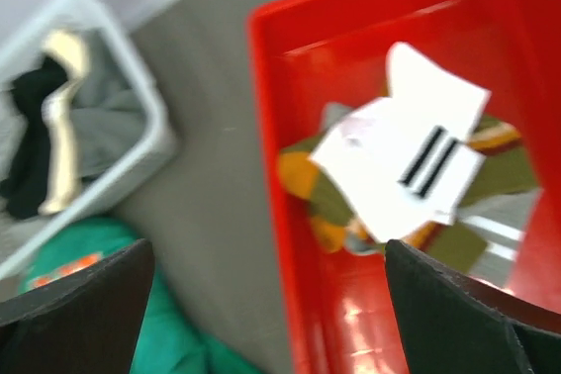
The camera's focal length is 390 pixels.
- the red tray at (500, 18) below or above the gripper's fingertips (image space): above
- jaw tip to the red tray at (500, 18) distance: 407 millimetres
